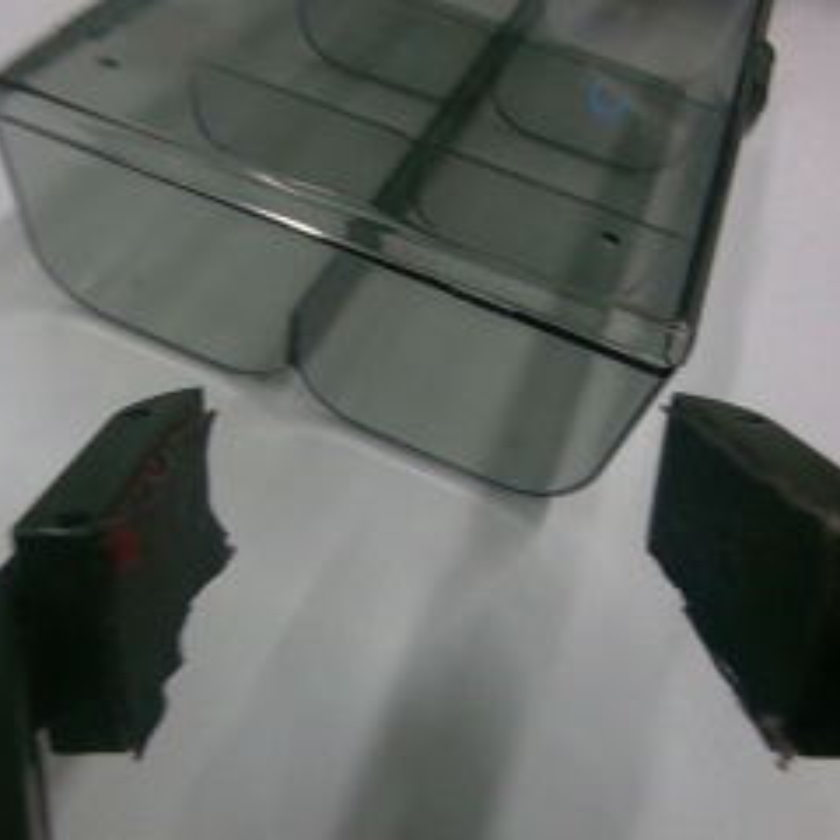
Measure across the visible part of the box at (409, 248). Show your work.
Real span ≈ 12.9 cm
Edge pixels: (33, 248), (712, 248)
Apparent span = 712 - 33 = 679 px
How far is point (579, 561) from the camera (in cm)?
14.4
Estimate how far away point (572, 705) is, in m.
0.128
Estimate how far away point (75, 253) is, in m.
0.150
